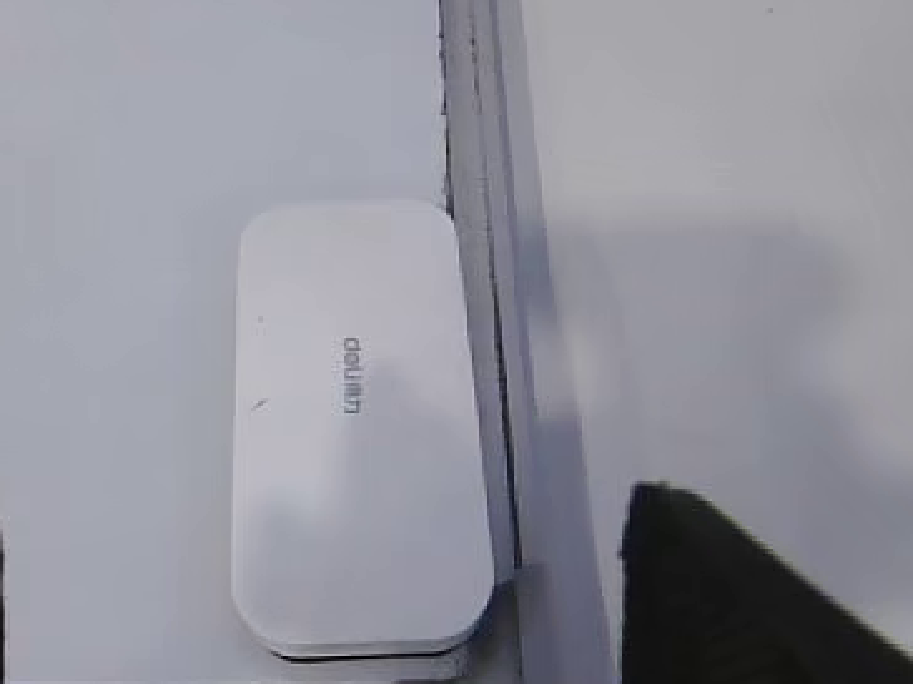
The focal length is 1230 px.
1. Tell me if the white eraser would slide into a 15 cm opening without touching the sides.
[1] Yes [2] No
[1] Yes
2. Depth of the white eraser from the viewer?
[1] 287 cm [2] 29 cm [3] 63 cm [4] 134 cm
[2] 29 cm
